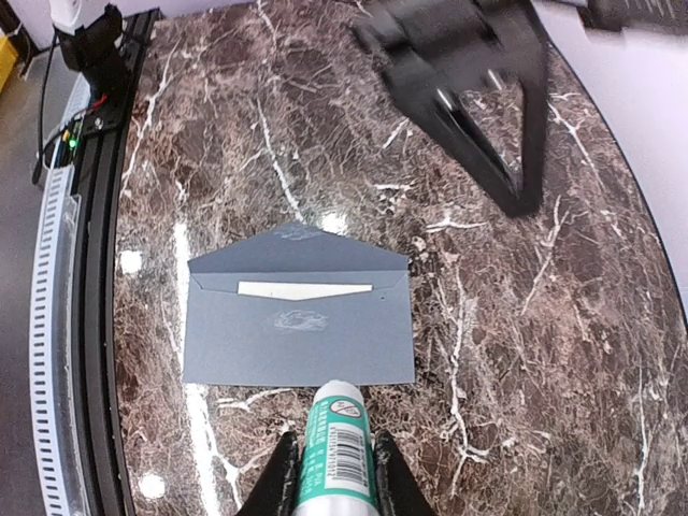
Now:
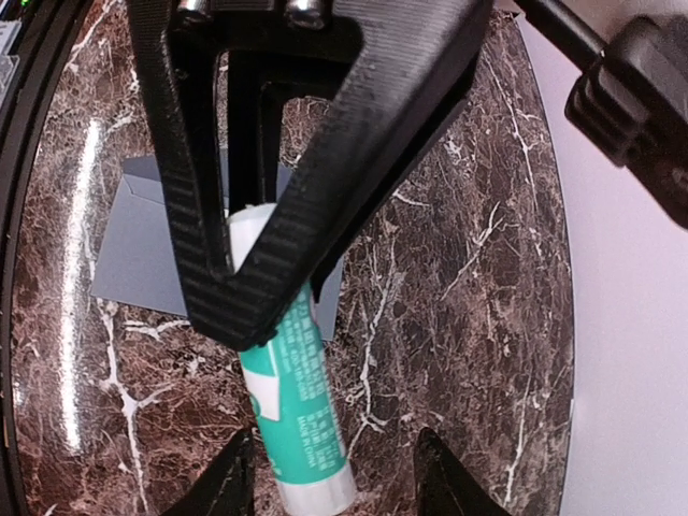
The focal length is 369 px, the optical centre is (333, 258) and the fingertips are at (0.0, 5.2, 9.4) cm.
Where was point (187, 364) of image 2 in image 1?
[279, 429]
